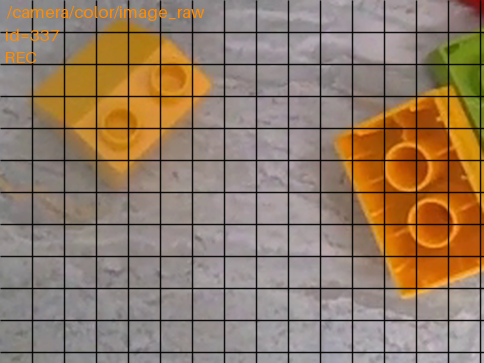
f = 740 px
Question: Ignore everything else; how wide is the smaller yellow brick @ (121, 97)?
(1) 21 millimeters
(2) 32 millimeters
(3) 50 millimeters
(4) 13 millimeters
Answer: (2)

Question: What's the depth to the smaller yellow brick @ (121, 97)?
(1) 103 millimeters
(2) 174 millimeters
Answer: (2)

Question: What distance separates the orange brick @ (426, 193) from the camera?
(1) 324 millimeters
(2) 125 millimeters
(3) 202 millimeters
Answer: (3)

